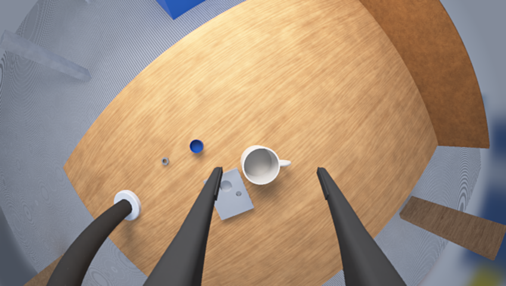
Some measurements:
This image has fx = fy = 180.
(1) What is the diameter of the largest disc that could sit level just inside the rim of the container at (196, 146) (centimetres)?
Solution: 3.2 centimetres.
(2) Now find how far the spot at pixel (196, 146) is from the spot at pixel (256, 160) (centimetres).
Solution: 15.9 centimetres.
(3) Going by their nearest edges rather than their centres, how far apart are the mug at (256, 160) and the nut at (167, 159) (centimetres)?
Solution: 18.8 centimetres.
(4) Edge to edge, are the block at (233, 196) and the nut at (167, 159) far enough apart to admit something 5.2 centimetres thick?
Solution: Yes.
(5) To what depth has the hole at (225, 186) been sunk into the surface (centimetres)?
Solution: 2.1 centimetres.
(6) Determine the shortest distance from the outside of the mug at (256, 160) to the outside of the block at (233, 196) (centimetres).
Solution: 1.1 centimetres.
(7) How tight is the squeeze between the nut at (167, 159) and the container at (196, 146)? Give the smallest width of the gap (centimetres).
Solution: 7.1 centimetres.
